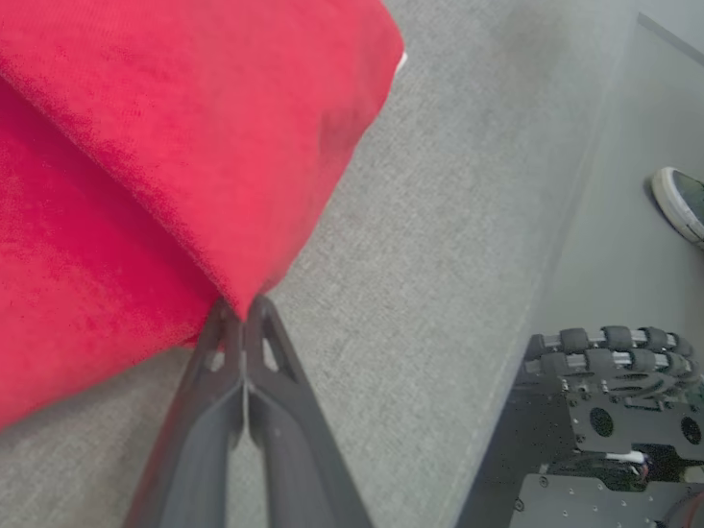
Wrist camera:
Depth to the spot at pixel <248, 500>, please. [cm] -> 11 centimeters
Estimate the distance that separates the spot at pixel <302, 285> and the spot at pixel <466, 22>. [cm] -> 19 centimeters
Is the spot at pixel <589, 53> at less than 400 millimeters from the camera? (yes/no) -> yes
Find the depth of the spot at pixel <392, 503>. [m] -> 0.14 meters
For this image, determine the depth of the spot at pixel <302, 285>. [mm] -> 153 millimeters
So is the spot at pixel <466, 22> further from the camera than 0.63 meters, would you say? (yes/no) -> no
